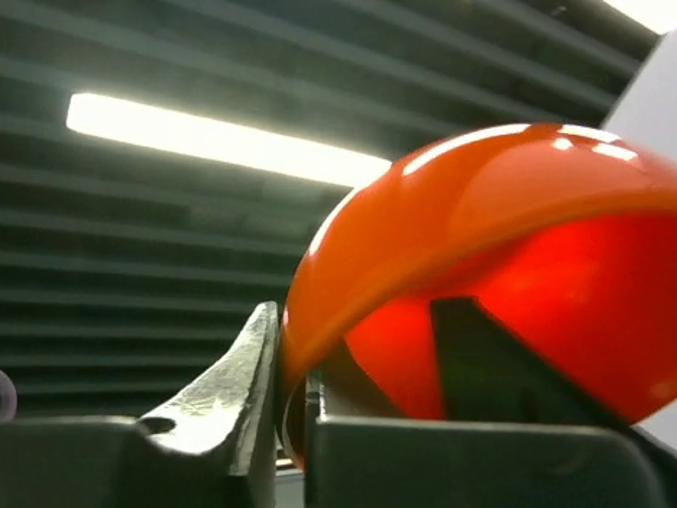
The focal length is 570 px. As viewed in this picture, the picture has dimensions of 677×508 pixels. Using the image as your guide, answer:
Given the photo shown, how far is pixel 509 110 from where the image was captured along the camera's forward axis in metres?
2.786

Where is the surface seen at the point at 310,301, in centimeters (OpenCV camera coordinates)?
(-0.5, 0.9, 10.8)

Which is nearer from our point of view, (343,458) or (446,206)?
(343,458)

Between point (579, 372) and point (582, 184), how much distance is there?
0.097 m

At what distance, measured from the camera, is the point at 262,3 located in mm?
2000

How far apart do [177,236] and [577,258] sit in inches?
98.96

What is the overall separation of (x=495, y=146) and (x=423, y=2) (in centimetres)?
237.7

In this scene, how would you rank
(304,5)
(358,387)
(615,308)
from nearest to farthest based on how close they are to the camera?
(358,387), (615,308), (304,5)

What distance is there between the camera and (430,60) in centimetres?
243.7

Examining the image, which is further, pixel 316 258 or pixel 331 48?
pixel 331 48

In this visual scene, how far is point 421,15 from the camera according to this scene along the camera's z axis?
2268 millimetres

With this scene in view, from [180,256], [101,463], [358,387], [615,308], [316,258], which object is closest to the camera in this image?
[101,463]

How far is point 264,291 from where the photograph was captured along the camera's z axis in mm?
3031

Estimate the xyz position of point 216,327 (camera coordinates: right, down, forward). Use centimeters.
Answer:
(-64.1, 38.5, 295.9)

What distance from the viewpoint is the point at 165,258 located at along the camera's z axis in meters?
2.646

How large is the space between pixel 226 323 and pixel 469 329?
9.611 ft

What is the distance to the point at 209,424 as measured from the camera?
0.073 m

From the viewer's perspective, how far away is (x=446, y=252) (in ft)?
0.303

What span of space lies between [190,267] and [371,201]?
105.84 inches

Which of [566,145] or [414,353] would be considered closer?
[566,145]

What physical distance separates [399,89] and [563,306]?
2.427 m

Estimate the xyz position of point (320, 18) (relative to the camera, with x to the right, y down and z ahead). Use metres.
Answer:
(-0.069, -0.886, 2.116)

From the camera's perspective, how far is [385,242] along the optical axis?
3.93 inches
